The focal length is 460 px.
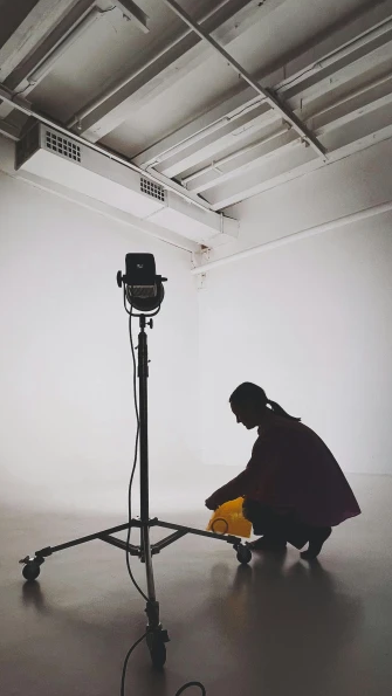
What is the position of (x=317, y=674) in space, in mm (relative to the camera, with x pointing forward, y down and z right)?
(923, 707, 263)

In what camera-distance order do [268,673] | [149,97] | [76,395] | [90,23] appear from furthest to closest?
[76,395] > [149,97] > [90,23] > [268,673]

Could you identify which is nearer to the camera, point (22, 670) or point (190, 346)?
point (22, 670)

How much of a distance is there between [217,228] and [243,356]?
141 cm

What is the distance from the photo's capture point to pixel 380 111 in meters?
4.18

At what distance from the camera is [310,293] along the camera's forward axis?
466 centimetres

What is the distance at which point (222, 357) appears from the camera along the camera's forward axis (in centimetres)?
526

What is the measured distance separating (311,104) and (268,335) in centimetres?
206

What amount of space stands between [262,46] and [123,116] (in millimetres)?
1085

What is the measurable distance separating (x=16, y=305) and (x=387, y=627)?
3.54 m

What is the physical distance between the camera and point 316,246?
4.69m

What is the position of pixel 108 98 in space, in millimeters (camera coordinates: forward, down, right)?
(3662, -1799, -641)

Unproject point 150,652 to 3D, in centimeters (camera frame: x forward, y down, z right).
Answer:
(99, 70, -11)

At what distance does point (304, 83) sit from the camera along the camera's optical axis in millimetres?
3570

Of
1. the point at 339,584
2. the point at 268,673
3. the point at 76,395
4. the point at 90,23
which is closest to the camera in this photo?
the point at 268,673

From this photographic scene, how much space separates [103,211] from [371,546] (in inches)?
154

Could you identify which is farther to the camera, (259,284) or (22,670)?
(259,284)

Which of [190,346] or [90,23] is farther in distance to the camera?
[190,346]

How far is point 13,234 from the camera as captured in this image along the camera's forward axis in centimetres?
397

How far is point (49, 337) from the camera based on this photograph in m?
4.07

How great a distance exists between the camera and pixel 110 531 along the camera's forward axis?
1669 mm

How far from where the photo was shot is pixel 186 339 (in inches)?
211

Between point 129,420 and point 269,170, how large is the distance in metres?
2.88
